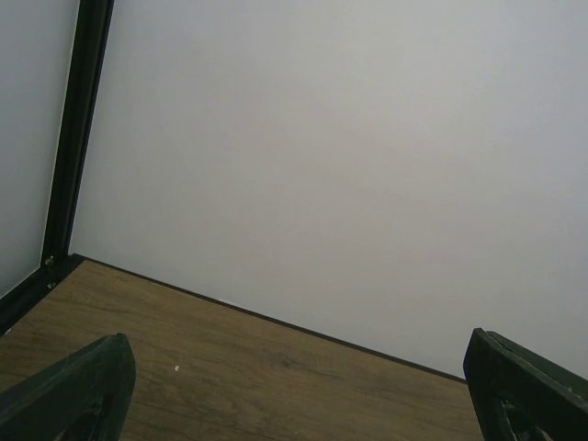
(1) In terms of depth, which comes first from the camera: point (264,193) or point (334,28)?
(A) point (264,193) (B) point (334,28)
Solution: B
(2) Which object has the greater depth, point (158,14) or point (441,143)?
(A) point (158,14) (B) point (441,143)
Solution: B
(3) Looking at this photo, would you say point (186,175) is nearer to the camera than point (497,358)?
(A) Yes (B) No
Solution: B
(4) need distance point (497,358) to point (264,193)
(A) 0.76 m (B) 0.54 m
Solution: B
(5) What distance separates point (390,141) from the camera?
(A) 0.32 m (B) 0.58 m
Solution: B
